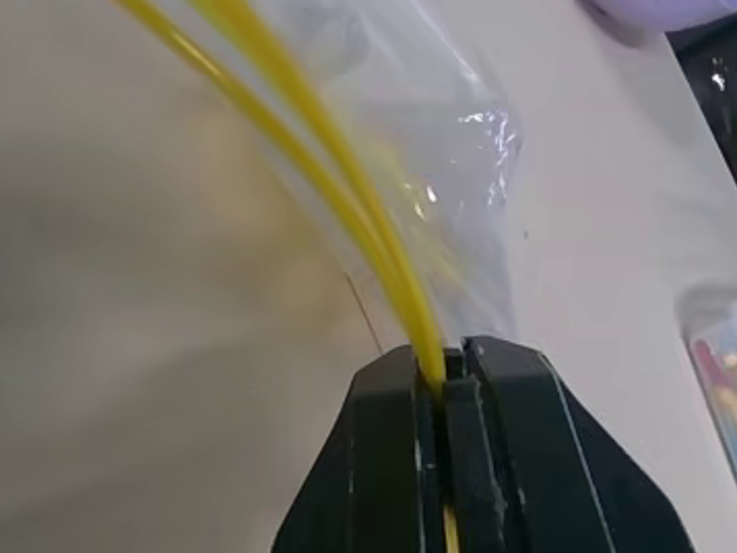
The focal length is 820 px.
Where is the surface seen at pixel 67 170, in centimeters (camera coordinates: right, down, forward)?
(-4.7, -1.7, 12.8)

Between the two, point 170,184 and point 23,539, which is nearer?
point 23,539

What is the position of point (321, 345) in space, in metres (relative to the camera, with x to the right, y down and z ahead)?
(-0.009, 0.013, 0.157)

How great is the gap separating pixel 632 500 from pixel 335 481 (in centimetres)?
2.5

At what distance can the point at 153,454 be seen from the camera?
0.396ft

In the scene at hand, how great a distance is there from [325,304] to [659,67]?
365 mm

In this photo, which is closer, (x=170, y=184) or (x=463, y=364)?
(x=463, y=364)

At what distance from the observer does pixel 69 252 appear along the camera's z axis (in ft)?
0.405

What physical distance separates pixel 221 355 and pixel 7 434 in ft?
0.128

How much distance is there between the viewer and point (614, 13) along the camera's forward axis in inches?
14.98

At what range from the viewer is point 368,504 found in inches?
2.68

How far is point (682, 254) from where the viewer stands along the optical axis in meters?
0.364

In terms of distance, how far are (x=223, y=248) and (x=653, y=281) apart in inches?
8.70

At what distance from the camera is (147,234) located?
0.135m

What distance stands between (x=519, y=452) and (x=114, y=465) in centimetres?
6.8

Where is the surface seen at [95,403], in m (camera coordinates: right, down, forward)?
(-0.040, 0.018, 0.117)

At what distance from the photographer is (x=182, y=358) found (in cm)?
13.1

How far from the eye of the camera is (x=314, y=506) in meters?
0.070

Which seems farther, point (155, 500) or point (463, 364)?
point (155, 500)

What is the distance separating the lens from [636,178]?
0.355 metres

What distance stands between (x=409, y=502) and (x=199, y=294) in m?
0.079
